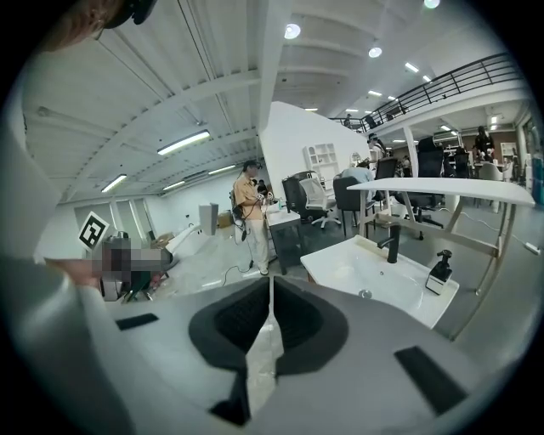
Q1. For this image, determine the depth of pixel (332,260). Reply in plain English.
A1. It's about 0.59 metres away.

Q2. What's the depth to pixel (180,184)? Reply in plain English.
A2. 4.72 metres or so.

Q3. As seen in the photo, which lies farther from the camera: pixel (365,251) or pixel (184,251)? Reply in plain English.
A3. Probably pixel (184,251).

